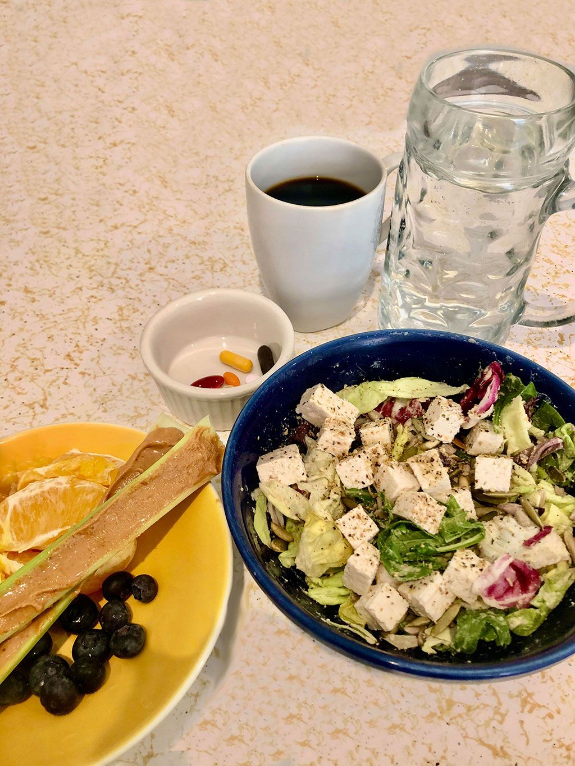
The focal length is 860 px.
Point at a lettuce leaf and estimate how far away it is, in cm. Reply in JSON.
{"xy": [396, 388], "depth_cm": 45.3}
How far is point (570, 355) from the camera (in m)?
0.537
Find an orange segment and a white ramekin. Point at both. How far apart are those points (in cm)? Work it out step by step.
Orange segment: pixel (74, 469), depth ≈ 43.9 cm
White ramekin: pixel (204, 325), depth ≈ 51.6 cm
Offset in the image plane ≈ 9.8 cm
Depth offset = 51.6 - 43.9 = 7.7 cm
Straight-line distance = √(offset in the image plane² + depth offset²) = √(9.8² + 7.7²) = 12.5 cm
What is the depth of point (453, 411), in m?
0.435
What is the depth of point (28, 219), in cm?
65.1
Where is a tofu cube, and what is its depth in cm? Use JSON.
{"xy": [325, 406], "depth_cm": 43.0}
